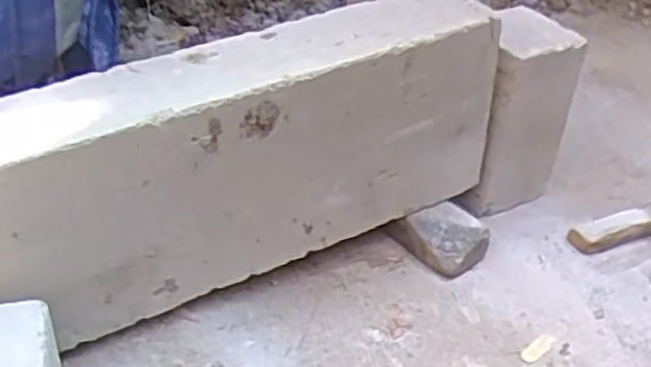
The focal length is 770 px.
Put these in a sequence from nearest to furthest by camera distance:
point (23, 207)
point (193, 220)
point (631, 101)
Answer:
point (23, 207), point (193, 220), point (631, 101)

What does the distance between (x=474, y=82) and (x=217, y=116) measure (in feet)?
0.900

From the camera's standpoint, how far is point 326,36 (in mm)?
698

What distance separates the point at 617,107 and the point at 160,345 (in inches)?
28.40

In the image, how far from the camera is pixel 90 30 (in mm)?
1024

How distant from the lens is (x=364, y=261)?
0.796m

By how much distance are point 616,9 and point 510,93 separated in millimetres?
744

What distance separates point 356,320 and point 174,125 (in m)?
0.263

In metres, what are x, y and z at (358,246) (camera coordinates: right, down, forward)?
(0.034, 0.065, 0.798)

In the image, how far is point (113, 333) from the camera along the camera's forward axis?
0.682 meters

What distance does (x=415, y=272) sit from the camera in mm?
792

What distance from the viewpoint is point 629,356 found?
70.9 cm

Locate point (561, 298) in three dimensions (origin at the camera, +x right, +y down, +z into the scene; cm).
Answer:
(23.3, 11.4, 76.8)

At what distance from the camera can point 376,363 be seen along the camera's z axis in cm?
69.2

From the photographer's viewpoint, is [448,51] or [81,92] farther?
[448,51]

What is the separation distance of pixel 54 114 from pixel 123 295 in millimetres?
168

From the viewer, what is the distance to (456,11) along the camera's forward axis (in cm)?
73.2

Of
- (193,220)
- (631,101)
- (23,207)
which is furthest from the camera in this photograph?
(631,101)

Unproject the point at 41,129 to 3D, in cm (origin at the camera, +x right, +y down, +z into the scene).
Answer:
(-21.0, -4.0, 56.7)

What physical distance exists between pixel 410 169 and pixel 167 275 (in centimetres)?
26.0

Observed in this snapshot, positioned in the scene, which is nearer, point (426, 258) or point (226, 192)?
point (226, 192)

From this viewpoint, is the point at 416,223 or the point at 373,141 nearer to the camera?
the point at 373,141

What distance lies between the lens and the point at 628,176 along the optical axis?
93.4cm
